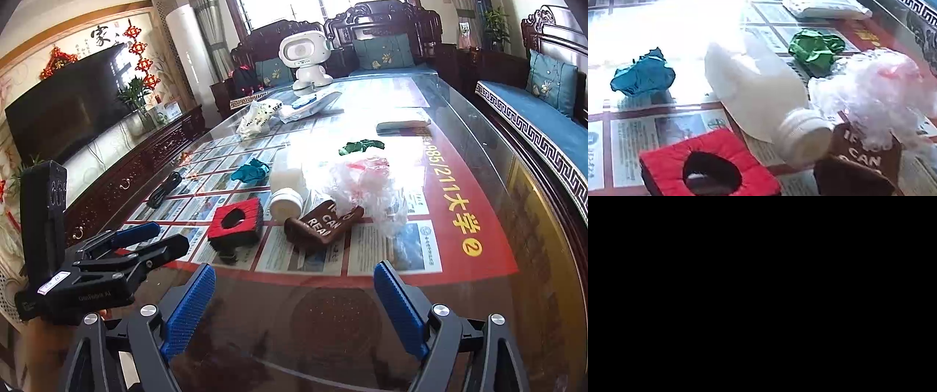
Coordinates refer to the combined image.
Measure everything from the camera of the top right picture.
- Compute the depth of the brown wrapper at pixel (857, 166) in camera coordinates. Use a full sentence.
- Seen from the camera, the brown wrapper at pixel (857, 166) lies at a depth of 9.2 inches.
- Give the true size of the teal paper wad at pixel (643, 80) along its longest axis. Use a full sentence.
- The span of the teal paper wad at pixel (643, 80) along its longest direction is 1.9 inches.
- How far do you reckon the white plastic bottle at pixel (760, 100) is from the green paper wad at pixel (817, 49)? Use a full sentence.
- The vector from the white plastic bottle at pixel (760, 100) to the green paper wad at pixel (817, 49) has a length of 5.9 inches.
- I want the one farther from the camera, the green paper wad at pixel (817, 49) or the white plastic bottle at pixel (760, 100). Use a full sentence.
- Ranking the green paper wad at pixel (817, 49) and the white plastic bottle at pixel (760, 100) by depth, the farther comes out as the green paper wad.
